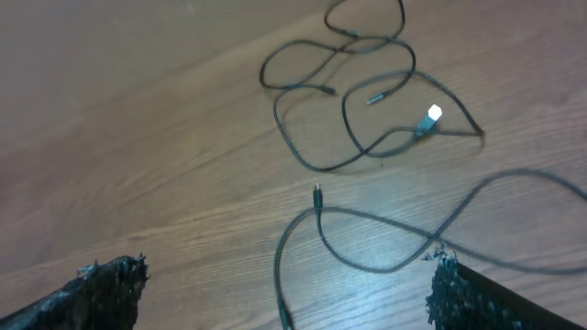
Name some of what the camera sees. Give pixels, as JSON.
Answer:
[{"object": "lone strand", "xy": [368, 233]}]

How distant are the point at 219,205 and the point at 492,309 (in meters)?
0.431

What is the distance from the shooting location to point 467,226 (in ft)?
1.123

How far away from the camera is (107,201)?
21.94 inches

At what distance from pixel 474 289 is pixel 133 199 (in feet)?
1.866

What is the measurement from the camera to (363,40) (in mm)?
535

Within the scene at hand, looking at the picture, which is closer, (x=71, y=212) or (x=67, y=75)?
(x=71, y=212)

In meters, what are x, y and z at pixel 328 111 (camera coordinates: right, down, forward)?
(0.062, -0.085, 0.486)

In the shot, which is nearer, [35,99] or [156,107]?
[156,107]

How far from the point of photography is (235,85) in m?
0.592

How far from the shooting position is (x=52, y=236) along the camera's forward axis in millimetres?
560

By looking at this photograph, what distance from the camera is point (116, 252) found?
1.614 ft

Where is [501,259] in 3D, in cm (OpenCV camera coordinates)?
(22.6, 10.4, 31.7)

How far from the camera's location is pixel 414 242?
354mm

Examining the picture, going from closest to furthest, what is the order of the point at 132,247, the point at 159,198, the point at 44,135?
the point at 132,247, the point at 159,198, the point at 44,135

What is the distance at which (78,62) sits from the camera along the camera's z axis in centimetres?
63.1

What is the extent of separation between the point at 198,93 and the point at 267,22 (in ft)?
0.679

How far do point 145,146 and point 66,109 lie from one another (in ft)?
0.997
